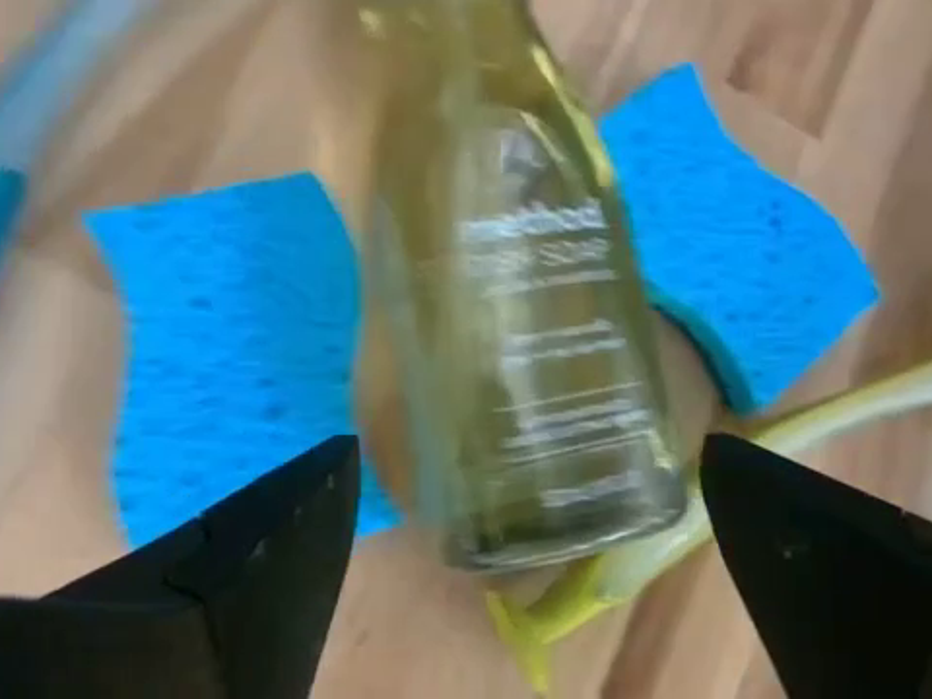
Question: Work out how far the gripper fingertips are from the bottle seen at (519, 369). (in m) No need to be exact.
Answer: 0.03

